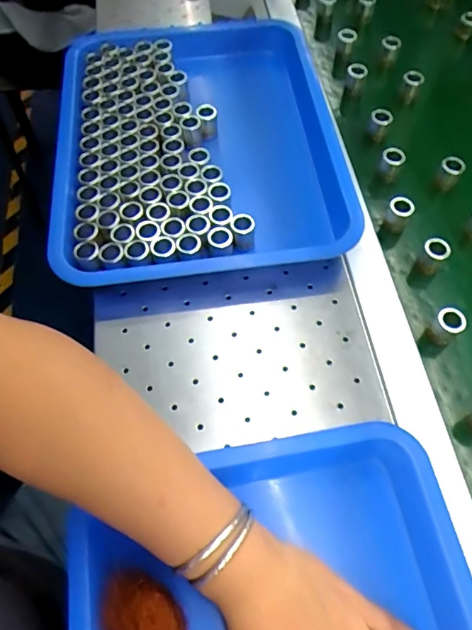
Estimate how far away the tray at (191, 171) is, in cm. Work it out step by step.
Opposite edges: (50, 213), (364, 215)
True span ≈ 34.3 cm
Apparent span = √((364 - 50)² + (215 - 213)²) = 314 px
Focal length ≈ 460 px
Depth = focal length × true span / apparent span = 460 × 34.3 / 314 = 50.2 cm
